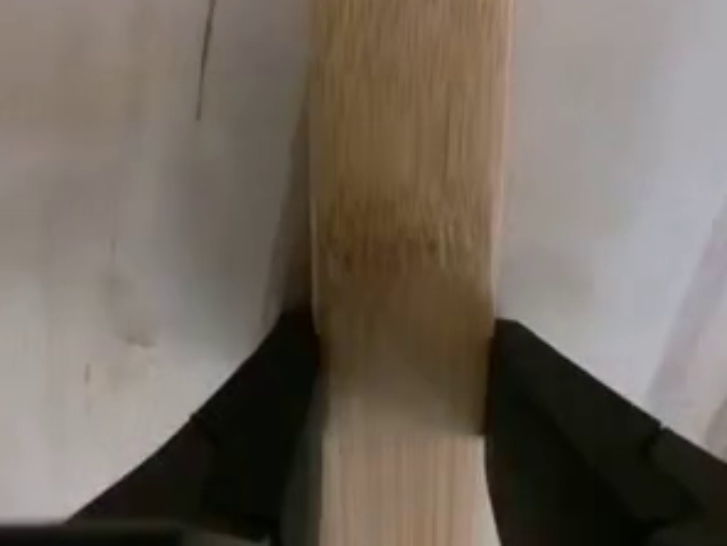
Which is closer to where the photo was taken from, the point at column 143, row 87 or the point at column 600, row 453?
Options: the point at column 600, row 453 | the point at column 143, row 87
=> the point at column 600, row 453
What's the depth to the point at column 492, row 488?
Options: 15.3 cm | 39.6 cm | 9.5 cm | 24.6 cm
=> 9.5 cm
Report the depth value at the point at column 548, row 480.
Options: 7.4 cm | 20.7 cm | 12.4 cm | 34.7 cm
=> 7.4 cm
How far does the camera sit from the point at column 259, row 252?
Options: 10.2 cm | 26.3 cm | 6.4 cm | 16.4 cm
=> 10.2 cm
